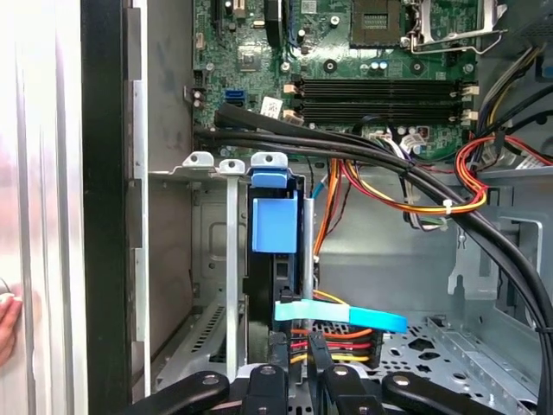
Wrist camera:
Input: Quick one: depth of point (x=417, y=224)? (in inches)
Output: 10.5 inches
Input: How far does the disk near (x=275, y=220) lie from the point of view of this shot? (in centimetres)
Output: 16.5 centimetres
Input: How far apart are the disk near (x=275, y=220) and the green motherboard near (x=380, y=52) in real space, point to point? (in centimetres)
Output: 21.4 centimetres
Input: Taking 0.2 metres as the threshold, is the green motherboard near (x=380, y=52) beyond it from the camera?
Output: Yes
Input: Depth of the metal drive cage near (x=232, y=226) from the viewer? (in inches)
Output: 6.7 inches
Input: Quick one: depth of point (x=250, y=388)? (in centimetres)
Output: 10.1 centimetres
